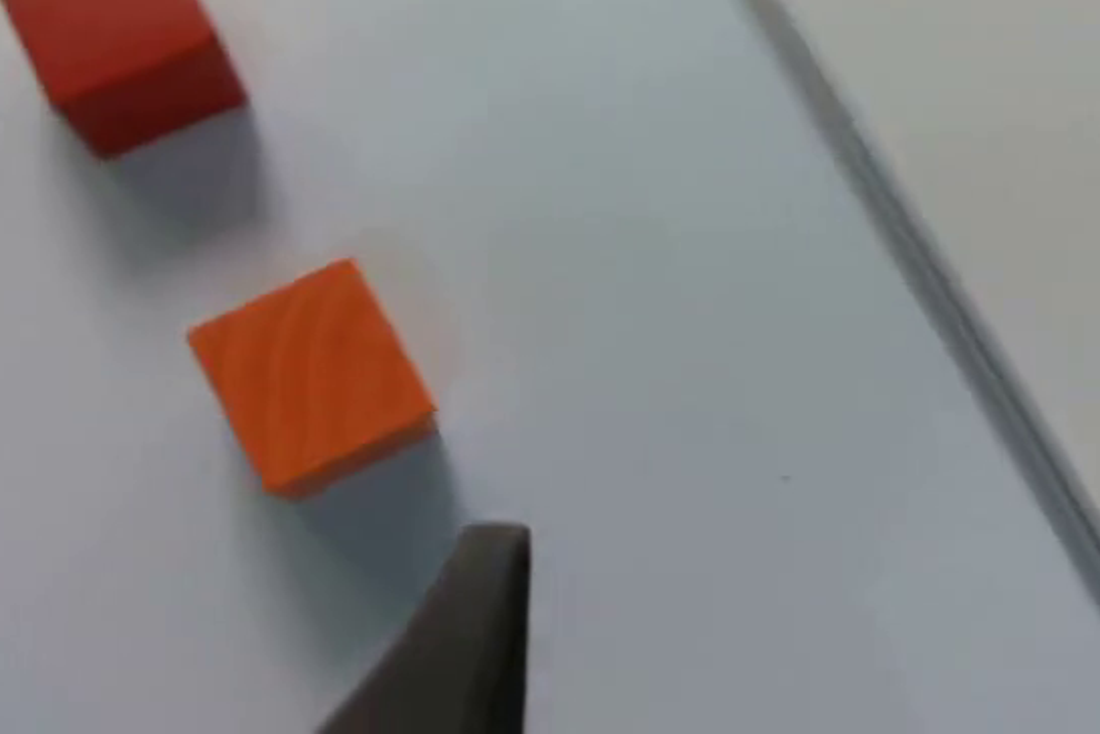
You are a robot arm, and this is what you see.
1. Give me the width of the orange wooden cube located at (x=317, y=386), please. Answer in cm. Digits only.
5
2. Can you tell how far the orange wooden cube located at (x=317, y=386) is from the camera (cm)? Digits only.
32
